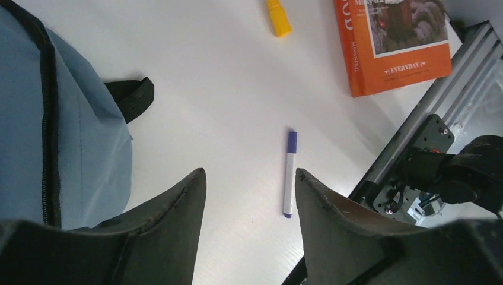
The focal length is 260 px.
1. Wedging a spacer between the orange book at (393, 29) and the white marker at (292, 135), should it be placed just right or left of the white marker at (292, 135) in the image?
right
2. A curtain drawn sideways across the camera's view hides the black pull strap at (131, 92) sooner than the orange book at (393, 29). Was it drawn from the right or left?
left
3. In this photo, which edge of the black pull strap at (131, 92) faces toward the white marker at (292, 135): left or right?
right
